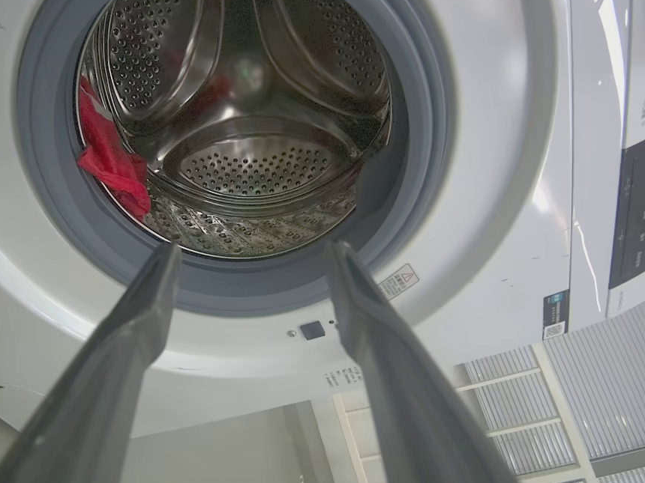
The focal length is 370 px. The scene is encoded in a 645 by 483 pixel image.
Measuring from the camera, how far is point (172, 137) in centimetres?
64.5

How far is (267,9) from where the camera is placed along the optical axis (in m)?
0.549

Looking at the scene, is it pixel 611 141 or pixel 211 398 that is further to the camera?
pixel 211 398

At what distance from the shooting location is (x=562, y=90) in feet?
0.925

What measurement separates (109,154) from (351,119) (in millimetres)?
437

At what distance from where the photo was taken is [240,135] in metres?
0.660

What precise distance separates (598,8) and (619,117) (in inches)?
3.39

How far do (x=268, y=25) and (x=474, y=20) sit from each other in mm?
401

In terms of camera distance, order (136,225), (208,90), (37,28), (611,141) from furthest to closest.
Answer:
(208,90), (136,225), (611,141), (37,28)

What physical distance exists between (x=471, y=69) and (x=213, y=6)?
44.3 centimetres

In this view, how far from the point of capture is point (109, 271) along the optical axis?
33.3cm

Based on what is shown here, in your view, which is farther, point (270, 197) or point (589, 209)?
point (270, 197)

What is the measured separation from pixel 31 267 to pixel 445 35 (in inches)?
16.10

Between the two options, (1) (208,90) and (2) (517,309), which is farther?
(1) (208,90)

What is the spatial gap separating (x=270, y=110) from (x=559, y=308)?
501mm

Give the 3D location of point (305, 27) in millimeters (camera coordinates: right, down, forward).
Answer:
(-26, -337, 574)

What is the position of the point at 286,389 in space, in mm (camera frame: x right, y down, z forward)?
(-43, 172, 434)

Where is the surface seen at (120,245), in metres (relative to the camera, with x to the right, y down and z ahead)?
(-0.200, 0.004, 0.340)

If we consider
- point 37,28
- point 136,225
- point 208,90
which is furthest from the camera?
point 208,90

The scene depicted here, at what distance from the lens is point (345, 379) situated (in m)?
0.436

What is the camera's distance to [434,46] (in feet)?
0.878

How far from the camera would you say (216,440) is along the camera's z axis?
982 mm

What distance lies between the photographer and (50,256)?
0.321 m
